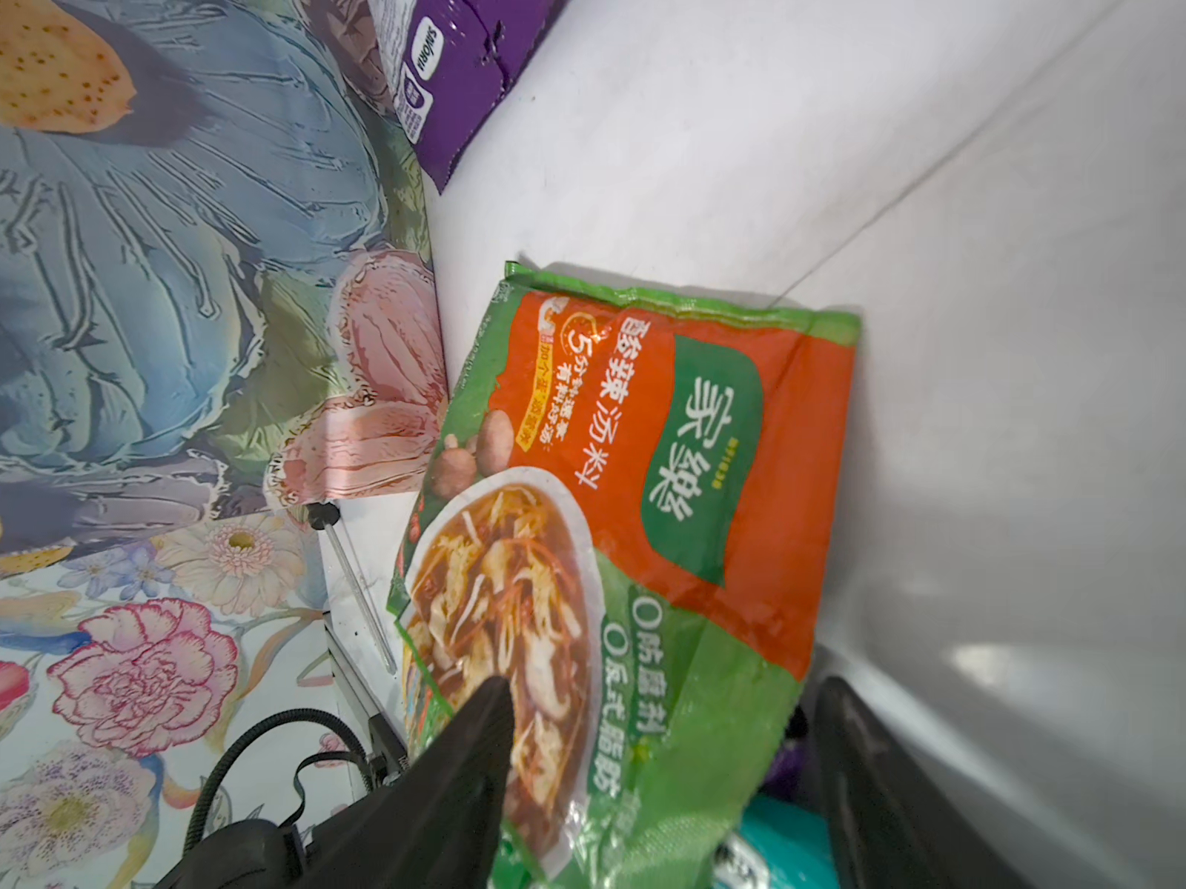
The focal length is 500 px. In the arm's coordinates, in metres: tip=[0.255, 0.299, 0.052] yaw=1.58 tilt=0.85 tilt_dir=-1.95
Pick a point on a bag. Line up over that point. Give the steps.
Bag: pixel (611, 563)
Where the gripper would land: (668, 693)
Gap right in the image ≈ -0.022 m
Gap up in the image ≈ 0.017 m
Image right, in the arm's axes = (cos(yaw), sin(yaw)) = (cos(1.58), sin(1.58)) = (-0.009, 1.000)
Image up, in the arm's axes = (-sin(yaw), cos(yaw)) = (-1.000, -0.009)
Move = gap right × image right + gap up × image up = -0.022 × (-0.009, 1.000) + 0.017 × (-1.000, -0.009) = (-0.017, -0.022) m
New position = tip + move = (0.255, 0.299) + (-0.017, -0.022) = (0.238, 0.277) m
Length of the move = √((-0.017)² + (-0.022)²) = 0.028 m
Lined up before moving (within 0.02 m)? 0.028 ≥ 0.02, so no
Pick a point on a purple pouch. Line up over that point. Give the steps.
Purple pouch: pixel (457, 47)
Where the gripper would land: (668, 693)
Gap right in the image ≈ -0.115 m
Gap up in the image ≈ 0.150 m
Image right, in the arm's axes = (cos(yaw), sin(yaw)) = (cos(1.58), sin(1.58)) = (-0.009, 1.000)
Image up, in the arm's axes = (-sin(yaw), cos(yaw)) = (-1.000, -0.009)
Move = gap right × image right + gap up × image up = -0.115 × (-0.009, 1.000) + 0.150 × (-1.000, -0.009) = (-0.149, -0.116) m
New position = tip + move = (0.255, 0.299) + (-0.149, -0.116) = (0.106, 0.183) m
Length of the move = √((-0.149)² + (-0.116)²) = 0.189 m
Lined up before moving (within 0.02 m)? 0.189 ≥ 0.02, so no
